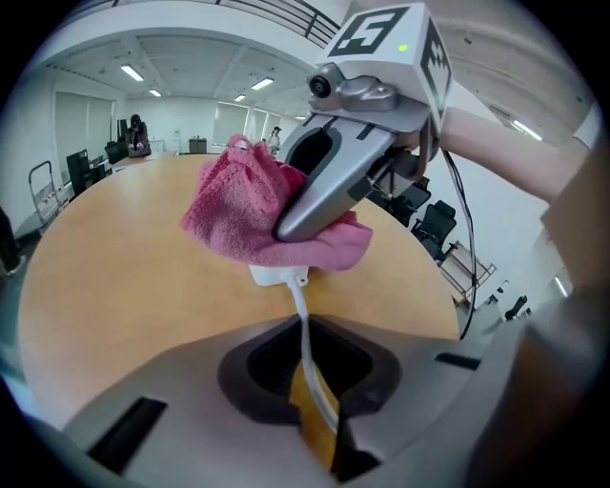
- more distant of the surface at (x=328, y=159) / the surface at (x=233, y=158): The surface at (x=328, y=159).
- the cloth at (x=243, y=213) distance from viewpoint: 3.7 in.
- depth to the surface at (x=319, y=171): 4.0 in.
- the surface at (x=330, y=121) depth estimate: 4.1 in.
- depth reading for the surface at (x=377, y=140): 3.2 in.
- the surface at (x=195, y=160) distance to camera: 16.2 in.
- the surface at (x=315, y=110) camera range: 4.5 in.
